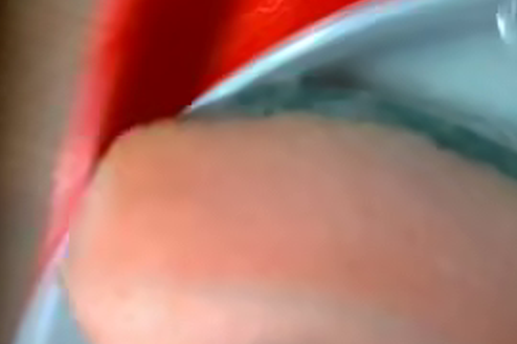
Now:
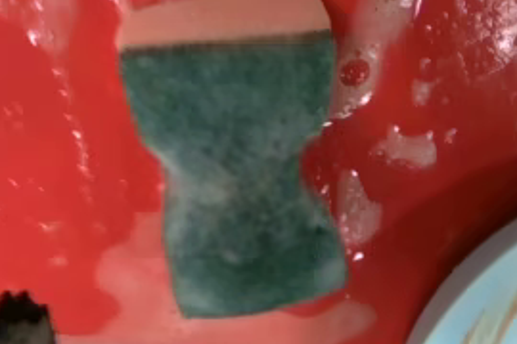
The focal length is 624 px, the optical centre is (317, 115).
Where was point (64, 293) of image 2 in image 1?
out of view
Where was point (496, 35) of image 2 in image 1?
out of view
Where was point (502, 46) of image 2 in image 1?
out of view
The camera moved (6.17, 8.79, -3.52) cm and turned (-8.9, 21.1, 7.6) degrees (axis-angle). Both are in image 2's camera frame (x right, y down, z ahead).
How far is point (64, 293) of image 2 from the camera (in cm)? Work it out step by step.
In image 1: out of view, so can't triangulate
Depth by eye ~ 21.3 cm
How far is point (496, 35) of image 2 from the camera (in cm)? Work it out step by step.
In image 1: out of view, so can't triangulate
Depth by eye ~ 20.3 cm
